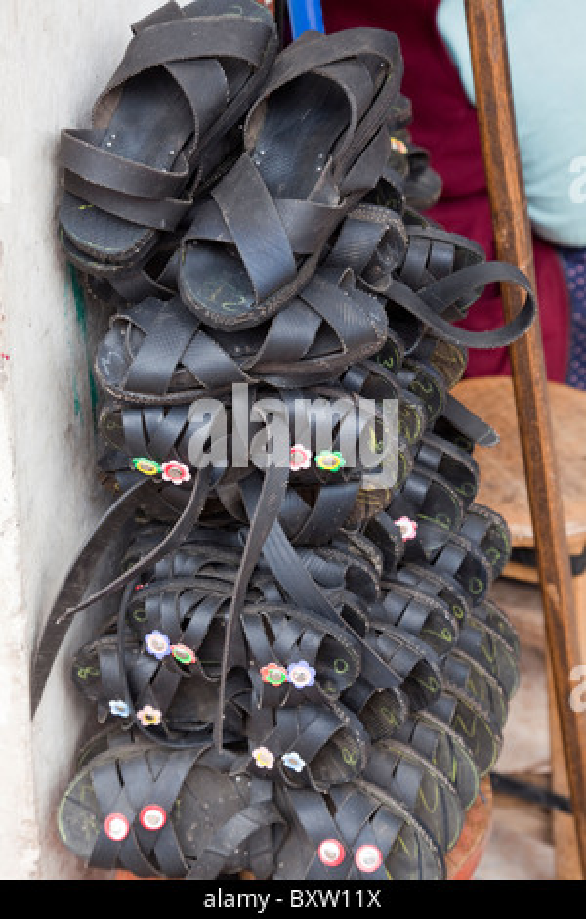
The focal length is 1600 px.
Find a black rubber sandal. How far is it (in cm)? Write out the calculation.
Location: (293, 175)
Edge pixels: (208, 323), (376, 30)
Apparent size = sqrt((376 - 208)**2 + (323 - 30)**2) = 338 px
Real size ~ 24.0 cm
Distance from the camera = focal length * real size / apparent size = 1600 * 24.0 / 338 = 113.6 cm
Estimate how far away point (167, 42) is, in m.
1.130
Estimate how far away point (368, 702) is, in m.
1.304
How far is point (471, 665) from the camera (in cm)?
143.3
